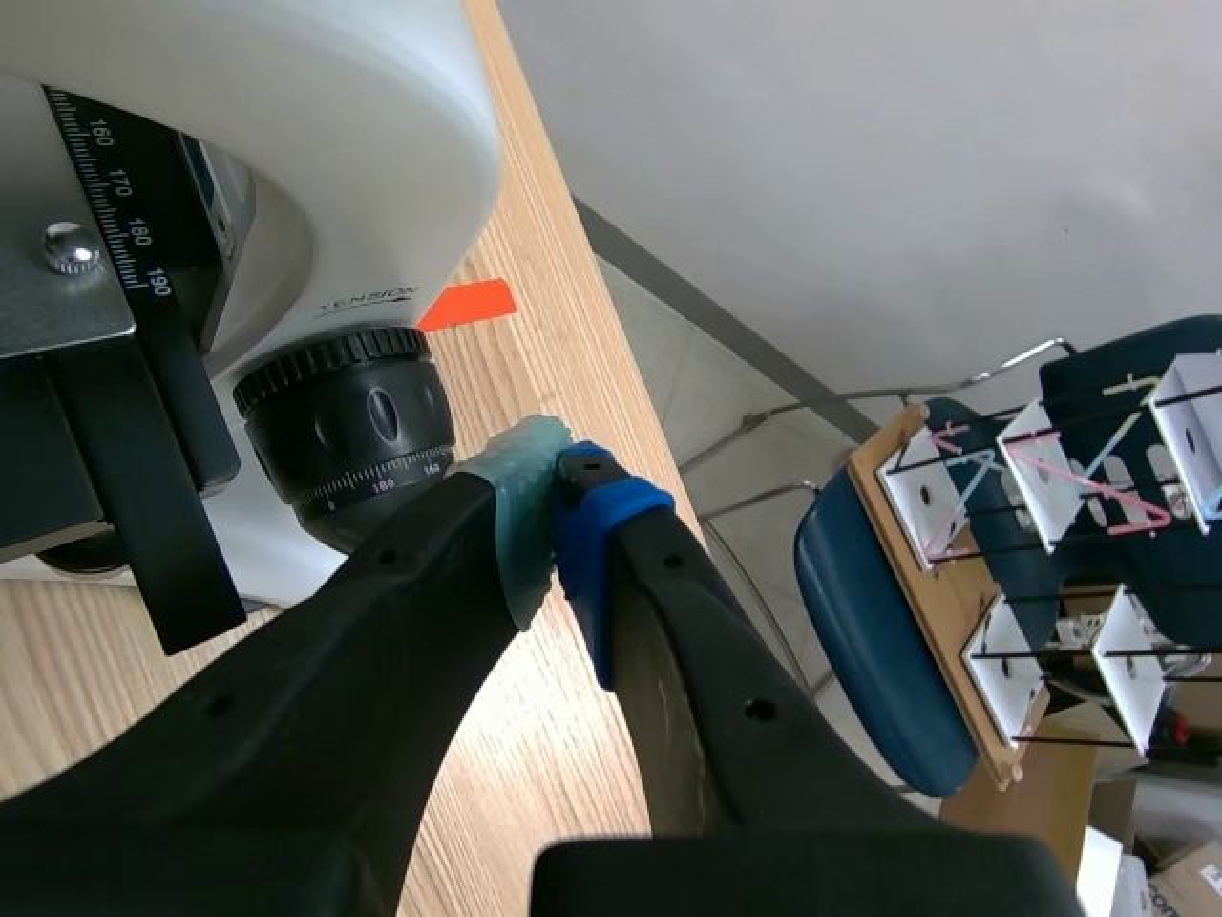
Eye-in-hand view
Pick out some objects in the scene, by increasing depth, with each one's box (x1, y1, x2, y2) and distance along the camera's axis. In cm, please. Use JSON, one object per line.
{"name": "white microscope", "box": [0, 0, 498, 651], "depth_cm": 15.2}
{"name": "orange tape strip", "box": [416, 279, 517, 332], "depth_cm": 39.5}
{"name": "blue chair", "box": [794, 470, 978, 797], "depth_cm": 97.0}
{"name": "blue chair", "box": [1041, 315, 1222, 648], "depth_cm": 98.3}
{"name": "blue chair", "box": [926, 397, 1073, 648], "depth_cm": 115.2}
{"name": "cardboard box", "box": [939, 720, 1100, 886], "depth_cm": 152.6}
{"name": "cardboard box", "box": [1088, 779, 1138, 854], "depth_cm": 164.6}

